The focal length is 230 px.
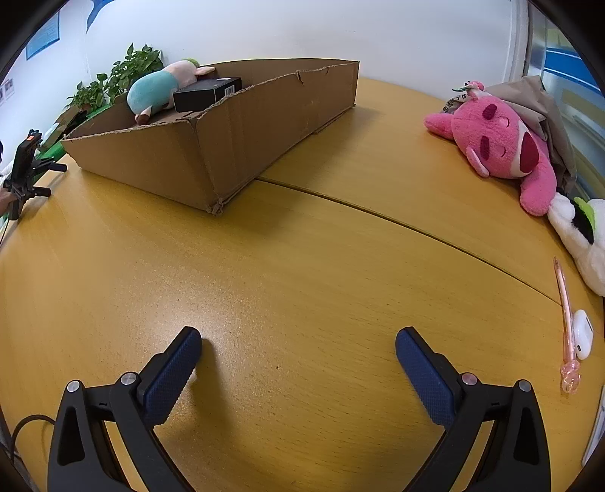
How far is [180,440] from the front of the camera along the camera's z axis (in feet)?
0.254

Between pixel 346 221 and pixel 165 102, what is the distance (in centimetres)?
44.6

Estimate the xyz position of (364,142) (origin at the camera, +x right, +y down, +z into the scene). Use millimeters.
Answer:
(79, -143, 248)

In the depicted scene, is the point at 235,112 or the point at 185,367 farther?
the point at 235,112

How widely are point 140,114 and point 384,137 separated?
44.2cm

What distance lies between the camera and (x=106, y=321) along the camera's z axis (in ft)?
0.372

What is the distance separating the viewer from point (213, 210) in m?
0.170

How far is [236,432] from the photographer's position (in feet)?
0.276

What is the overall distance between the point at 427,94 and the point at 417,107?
0.319 m

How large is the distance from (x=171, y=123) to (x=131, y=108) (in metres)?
0.374

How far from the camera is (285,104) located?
0.185m

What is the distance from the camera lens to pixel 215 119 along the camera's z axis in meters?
0.126

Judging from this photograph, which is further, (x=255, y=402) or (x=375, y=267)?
(x=375, y=267)

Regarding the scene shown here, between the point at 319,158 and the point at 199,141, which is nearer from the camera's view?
the point at 199,141

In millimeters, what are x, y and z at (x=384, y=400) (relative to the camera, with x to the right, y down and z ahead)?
(42, 69, 92)

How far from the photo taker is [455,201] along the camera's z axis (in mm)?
185

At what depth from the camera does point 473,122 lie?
0.187m

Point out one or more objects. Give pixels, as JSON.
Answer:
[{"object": "beige cloth", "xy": [545, 110]}, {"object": "pink plush", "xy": [503, 148]}, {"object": "white plush", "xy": [579, 238]}, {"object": "white earbud case", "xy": [582, 333]}, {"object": "pink pen", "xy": [565, 314]}]
